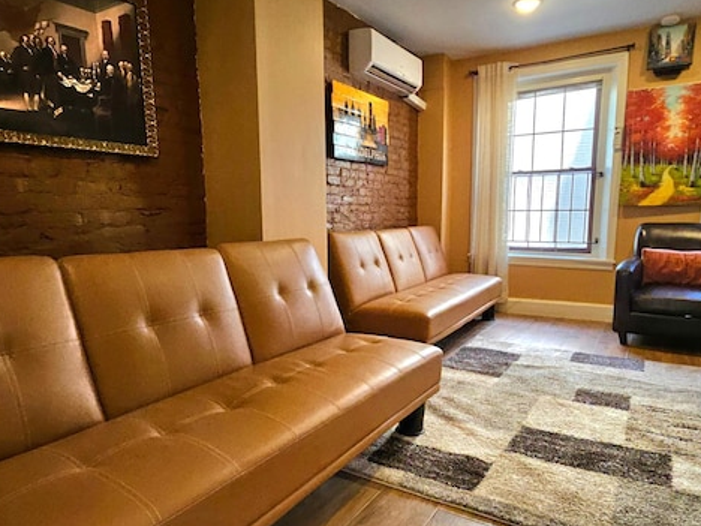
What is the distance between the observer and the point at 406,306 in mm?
2819

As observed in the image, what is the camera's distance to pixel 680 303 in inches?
116

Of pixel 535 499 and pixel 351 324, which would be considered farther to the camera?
pixel 351 324

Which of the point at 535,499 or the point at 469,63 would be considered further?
the point at 469,63

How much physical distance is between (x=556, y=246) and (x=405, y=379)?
10.4ft

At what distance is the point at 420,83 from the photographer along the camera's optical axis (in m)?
4.13

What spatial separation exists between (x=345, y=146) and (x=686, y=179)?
8.86ft

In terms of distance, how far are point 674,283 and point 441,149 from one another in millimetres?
2316

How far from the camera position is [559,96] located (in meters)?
4.18

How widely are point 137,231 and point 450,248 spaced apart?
125 inches

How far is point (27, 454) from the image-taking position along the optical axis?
3.76 ft

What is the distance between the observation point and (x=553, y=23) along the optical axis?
3613 mm

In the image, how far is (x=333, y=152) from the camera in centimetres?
334

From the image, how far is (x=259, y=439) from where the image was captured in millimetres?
1164

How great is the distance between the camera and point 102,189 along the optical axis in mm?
2120

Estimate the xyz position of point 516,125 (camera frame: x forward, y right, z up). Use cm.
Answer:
(437, 159, 130)

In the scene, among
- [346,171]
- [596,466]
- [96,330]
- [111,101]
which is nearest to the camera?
[96,330]

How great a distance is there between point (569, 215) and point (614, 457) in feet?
9.53

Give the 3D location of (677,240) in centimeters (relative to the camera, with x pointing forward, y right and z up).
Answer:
(338, 252, 17)

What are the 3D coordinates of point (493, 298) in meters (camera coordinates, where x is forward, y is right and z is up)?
(3.93, 1.25, -0.32)

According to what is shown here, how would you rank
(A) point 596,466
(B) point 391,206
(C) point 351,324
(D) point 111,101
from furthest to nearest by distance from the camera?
(B) point 391,206, (C) point 351,324, (D) point 111,101, (A) point 596,466

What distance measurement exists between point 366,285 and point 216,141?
1249 millimetres
